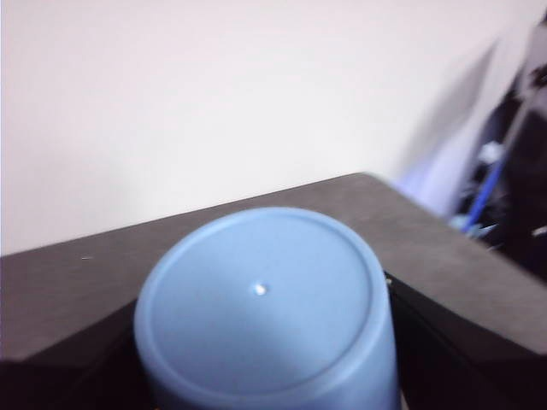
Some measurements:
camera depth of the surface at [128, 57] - 591 millimeters
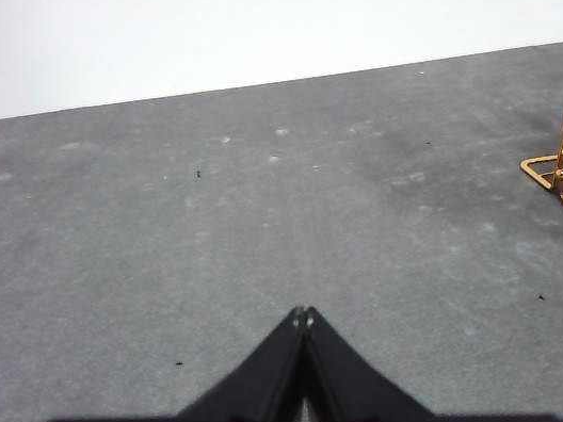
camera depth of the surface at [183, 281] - 346 millimeters
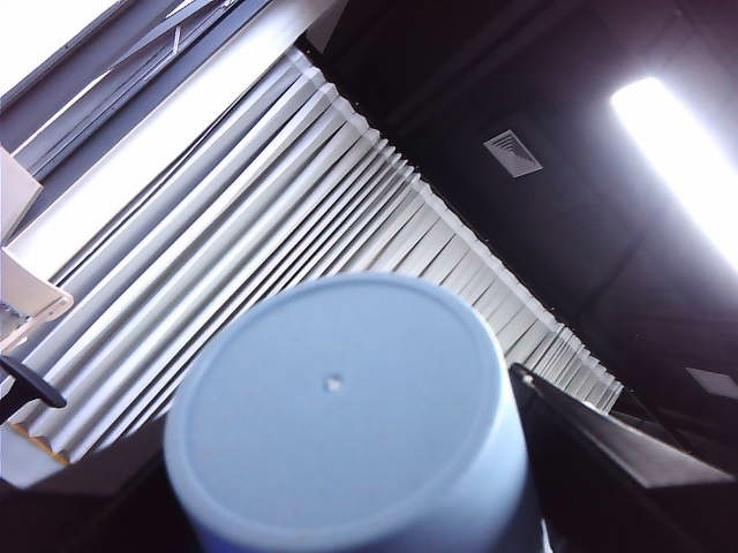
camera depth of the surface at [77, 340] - 2689 millimeters
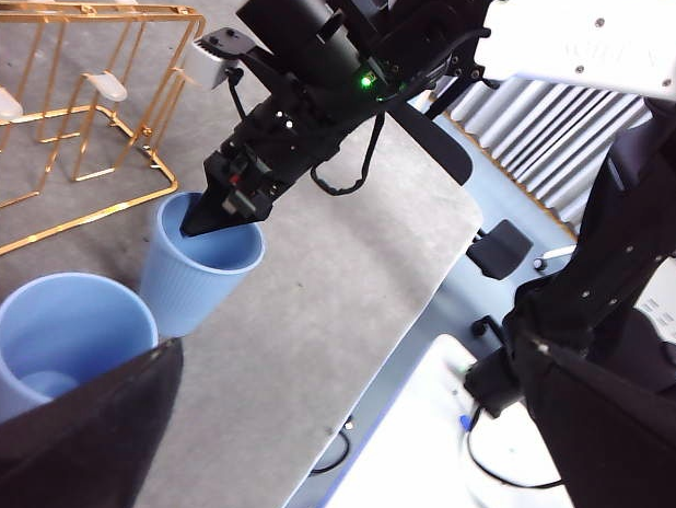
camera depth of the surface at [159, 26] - 730 millimeters
